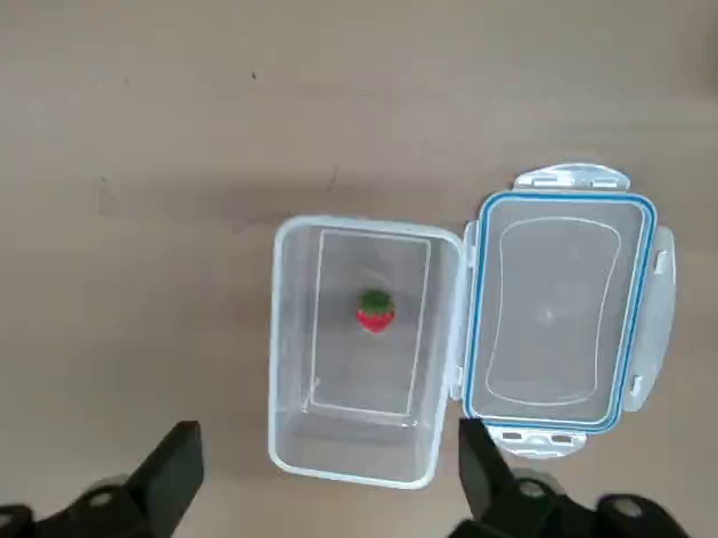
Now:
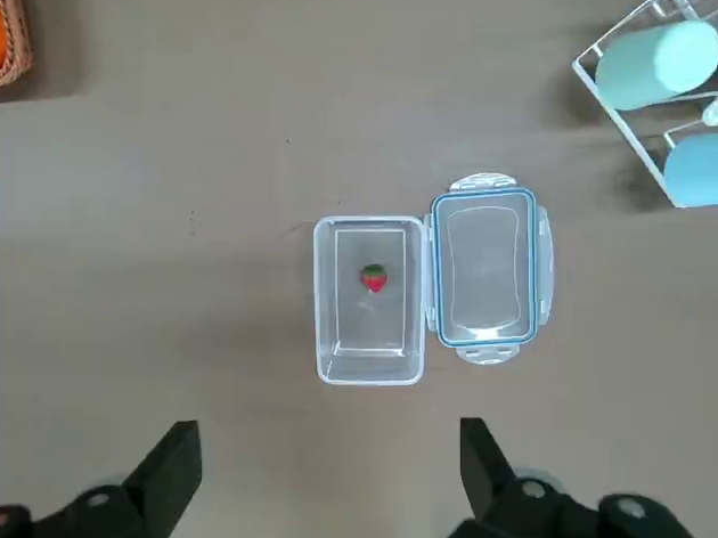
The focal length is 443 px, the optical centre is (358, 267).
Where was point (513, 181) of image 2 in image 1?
[624, 182]
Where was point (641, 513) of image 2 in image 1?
on the gripper
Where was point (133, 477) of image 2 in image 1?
on the gripper
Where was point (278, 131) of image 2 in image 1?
[239, 58]
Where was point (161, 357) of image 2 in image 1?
[59, 383]
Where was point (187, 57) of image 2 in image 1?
out of view
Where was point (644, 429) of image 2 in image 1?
out of view
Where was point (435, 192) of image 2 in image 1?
[492, 185]
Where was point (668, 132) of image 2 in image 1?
out of view
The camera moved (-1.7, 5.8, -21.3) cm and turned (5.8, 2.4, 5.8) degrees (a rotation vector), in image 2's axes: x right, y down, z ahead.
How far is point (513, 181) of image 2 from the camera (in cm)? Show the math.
Same point in image 1: (624, 182)
Lens distortion: small
With the camera's turn undone = (624, 182) rotated by (-5.8, -2.4, -5.8) degrees = (588, 205)
Shift in x = 588 − 513 = 75 px
Pixels from centre = 588 − 358 = 230 px
Depth = (focal length × move right − pixels from centre × move ahead) ÷ shift = (443 × (-1.7) − 230 × (-21.3)) ÷ 75 = (-753.1 − (-4899)) ÷ 75 = 4145.9 ÷ 75 = 55.3 cm
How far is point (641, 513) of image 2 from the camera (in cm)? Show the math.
Same point in image 1: it moves with the camera, so can't triangulate
Estimated depth ≈ 8.6 cm
